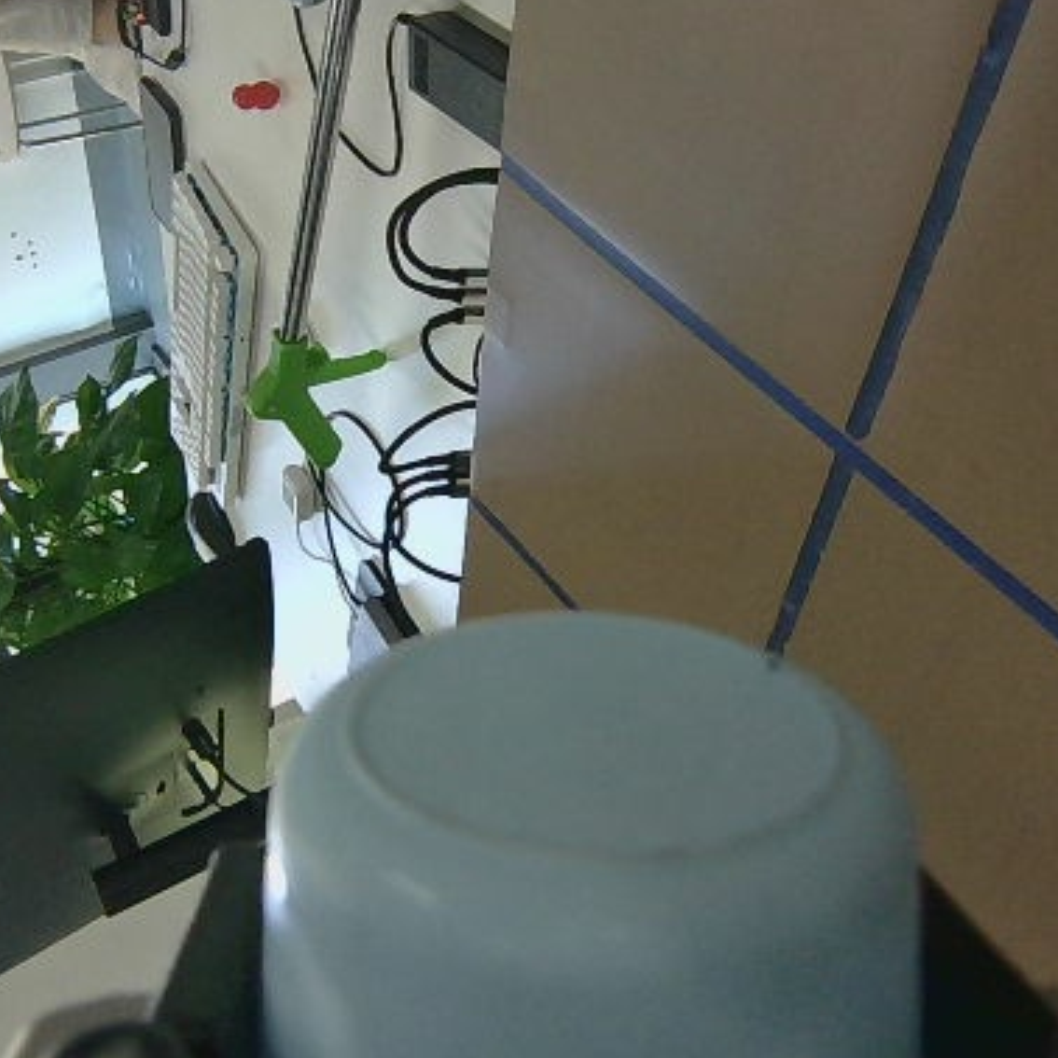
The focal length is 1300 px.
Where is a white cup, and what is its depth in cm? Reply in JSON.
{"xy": [591, 855], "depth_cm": 10.0}
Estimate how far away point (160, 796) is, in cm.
112.5
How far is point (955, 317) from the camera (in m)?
0.448
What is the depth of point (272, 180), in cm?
108.6
